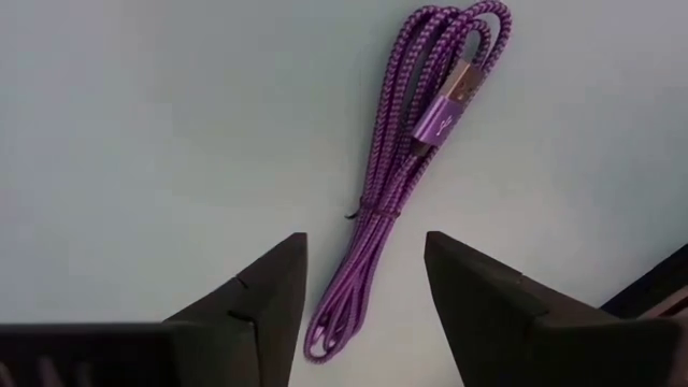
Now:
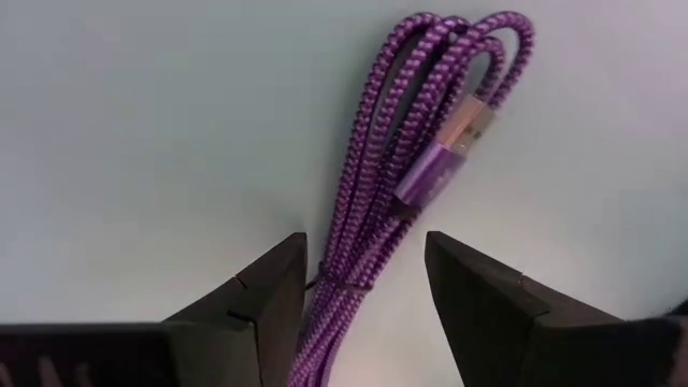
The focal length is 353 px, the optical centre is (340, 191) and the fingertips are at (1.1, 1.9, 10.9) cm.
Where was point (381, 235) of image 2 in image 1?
[404, 169]
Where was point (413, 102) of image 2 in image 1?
[423, 68]
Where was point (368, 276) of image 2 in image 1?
[396, 204]
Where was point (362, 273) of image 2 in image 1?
[391, 201]
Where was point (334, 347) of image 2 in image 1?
[373, 264]
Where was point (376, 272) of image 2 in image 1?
[402, 201]
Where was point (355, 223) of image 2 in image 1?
[386, 160]
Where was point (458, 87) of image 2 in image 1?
[458, 58]
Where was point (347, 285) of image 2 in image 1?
[380, 211]
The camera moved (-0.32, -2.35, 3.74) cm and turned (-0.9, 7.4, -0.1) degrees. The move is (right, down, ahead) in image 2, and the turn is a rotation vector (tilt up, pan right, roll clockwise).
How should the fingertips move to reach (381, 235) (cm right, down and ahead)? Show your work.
Match in image 1: (404, 169)
Lens distortion: small
With the camera's turn undone = (404, 169) rotated by (0.9, -7.4, 0.1) degrees = (358, 164)
Parallax in y = 164 − 235 = -71 px
Pixels from centre = 164 − 191 = -27 px
Depth = (focal length × move down − pixels from centre × move ahead) / parallax = (353 × (-2.35) − (-27) × 3.74) / (-71) = (-829.55 − (-100.98)) / (-71) = -728.57 / (-71) = 10.3 cm
Right of the camera = (x − centre x) × depth / focal length = (381 − 340) × 10.3 / 353 = 1.2 cm
Down from the camera = (y − centre y) × depth / focal length = (235 − 191) × 10.3 / 353 = 1.3 cm
Offset = (right, down, depth) − fingertips = (1.2, 1.3, 10.3) − (1.1, 1.9, 10.9) = (0.1, -0.6, -0.6) cm
Between the fingers? yes
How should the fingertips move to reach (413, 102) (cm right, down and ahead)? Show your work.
Match in image 1: (423, 68)
Lens distortion: small
With the camera's turn undone = (423, 68) rotated by (0.9, -7.4, 0.1) degrees = (377, 65)
Parallax in y = 65 − 102 = -37 px
Pixels from centre = 65 − 191 = -126 px
Depth = (focal length × move down − pixels from centre × move ahead) / parallax = (353 × (-2.35) − (-126) × 3.74) / (-37) = (-829.55 − (-471.24)) / (-37) = -358.31 / (-37) = 9.7 cm
Right of the camera = (x − centre x) × depth / focal length = (413 − 340) × 9.7 / 353 = 2.0 cm
Down from the camera = (y − centre y) × depth / focal length = (102 − 191) × 9.7 / 353 = -2.4 cm
Offset = (right, down, depth) − fingertips = (2.0, -2.4, 9.7) − (1.1, 1.9, 10.9) = (0.9, -4.3, -1.2) cm
Between the fingers? no
